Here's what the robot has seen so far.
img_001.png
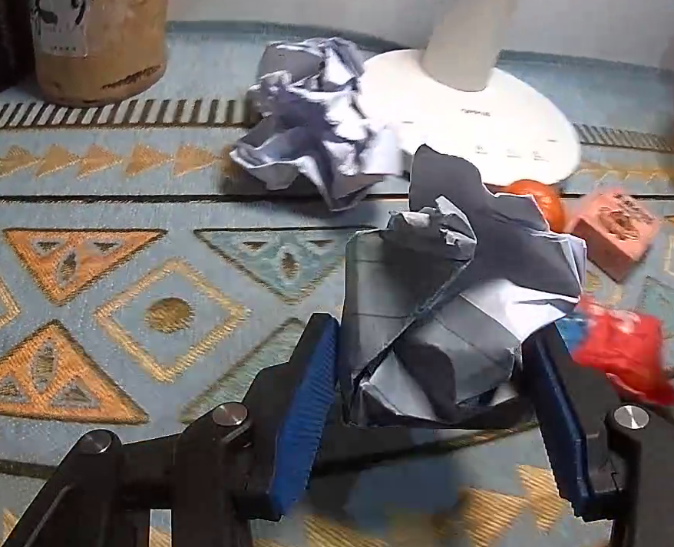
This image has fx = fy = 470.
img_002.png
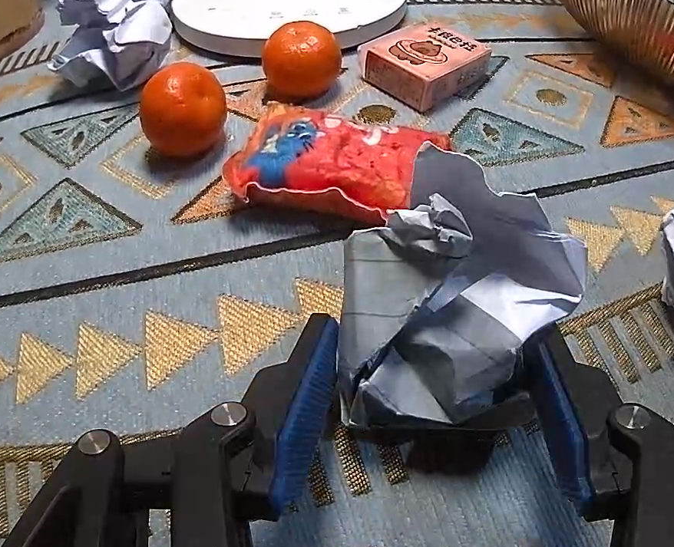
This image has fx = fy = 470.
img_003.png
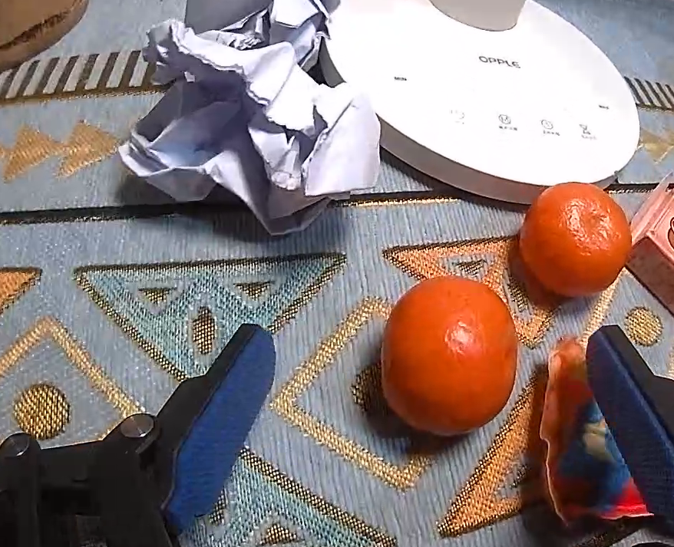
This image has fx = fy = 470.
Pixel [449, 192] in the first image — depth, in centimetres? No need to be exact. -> approx. 11 cm
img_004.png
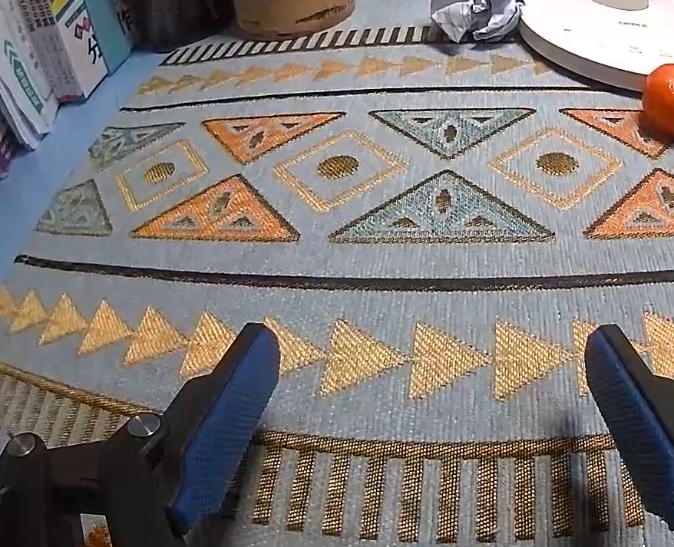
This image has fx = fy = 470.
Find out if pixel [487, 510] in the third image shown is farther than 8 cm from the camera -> yes
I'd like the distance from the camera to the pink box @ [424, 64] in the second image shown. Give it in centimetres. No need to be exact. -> approx. 21 cm
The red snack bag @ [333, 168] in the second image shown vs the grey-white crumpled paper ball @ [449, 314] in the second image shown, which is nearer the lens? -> the grey-white crumpled paper ball
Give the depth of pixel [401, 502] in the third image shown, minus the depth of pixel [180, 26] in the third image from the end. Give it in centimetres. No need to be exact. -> -13 cm
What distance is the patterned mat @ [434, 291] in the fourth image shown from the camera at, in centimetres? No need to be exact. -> approx. 17 cm
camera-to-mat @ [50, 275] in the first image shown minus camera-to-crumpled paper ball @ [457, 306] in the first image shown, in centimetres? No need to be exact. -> approx. 7 cm
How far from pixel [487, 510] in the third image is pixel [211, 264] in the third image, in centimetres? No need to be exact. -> approx. 11 cm
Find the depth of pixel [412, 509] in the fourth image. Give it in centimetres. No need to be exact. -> approx. 12 cm
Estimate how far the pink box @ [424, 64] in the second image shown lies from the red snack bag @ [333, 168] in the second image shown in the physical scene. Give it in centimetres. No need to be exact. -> approx. 9 cm
